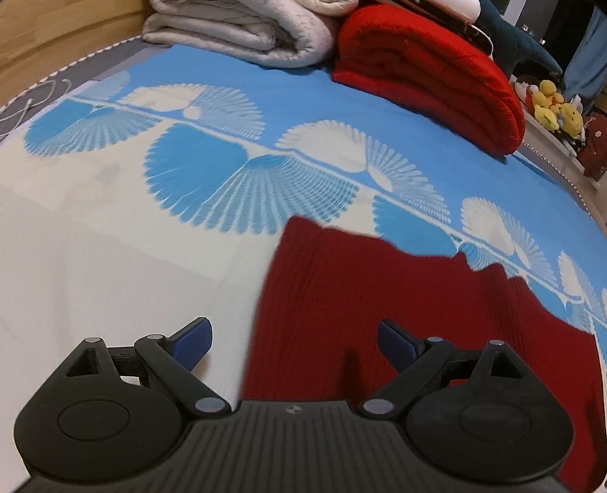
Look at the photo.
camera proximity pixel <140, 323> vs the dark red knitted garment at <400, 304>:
Pixel <140, 323>.
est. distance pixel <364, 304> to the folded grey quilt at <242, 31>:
0.685 m.
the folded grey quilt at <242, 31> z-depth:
0.544 m.
